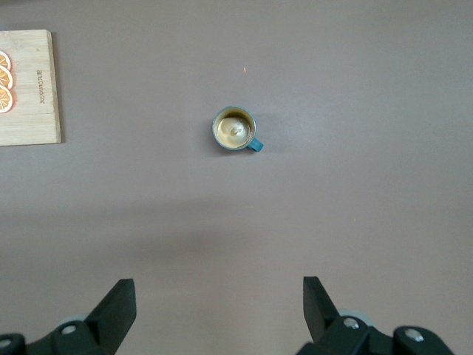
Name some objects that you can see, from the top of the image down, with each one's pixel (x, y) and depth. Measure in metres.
- wooden cutting board: [32, 117], 0.612 m
- blue mug: [233, 128], 0.622 m

